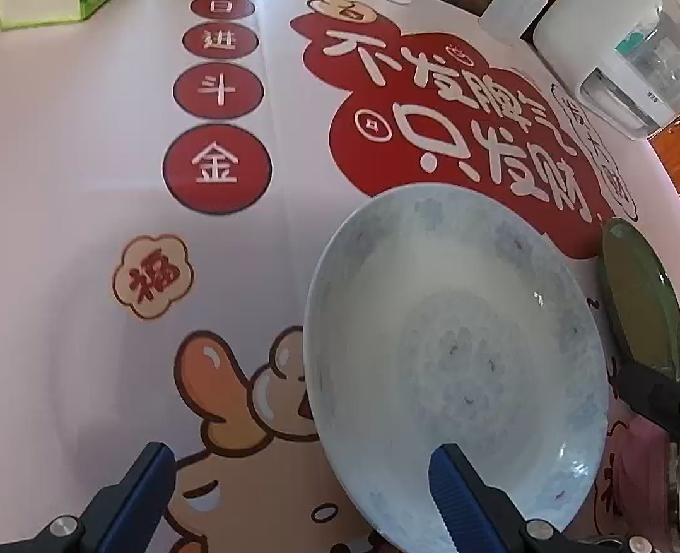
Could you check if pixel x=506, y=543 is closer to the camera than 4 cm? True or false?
False.
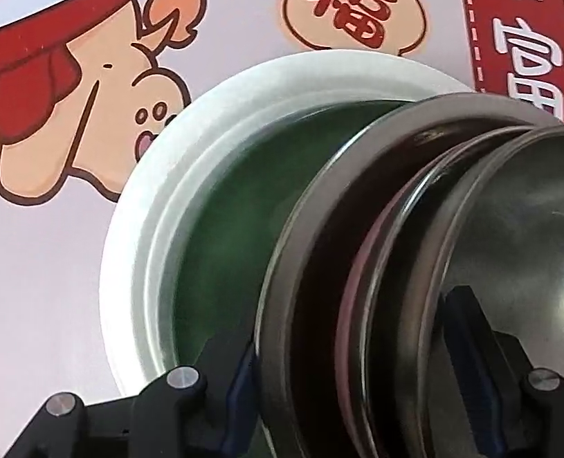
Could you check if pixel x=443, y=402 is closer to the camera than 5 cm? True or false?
False.
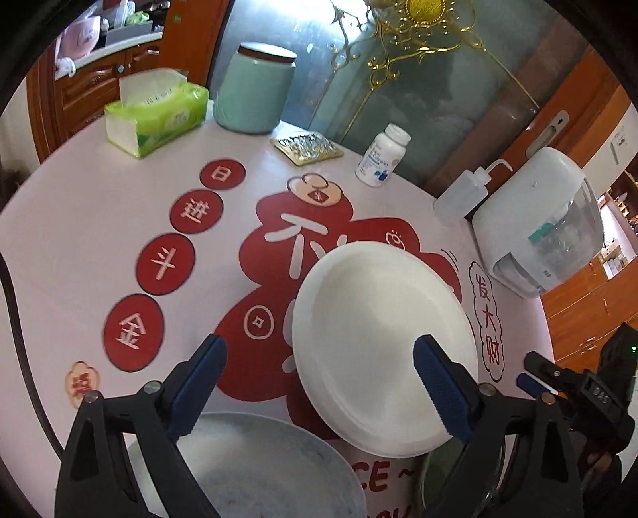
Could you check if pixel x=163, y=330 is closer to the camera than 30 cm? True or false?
True.
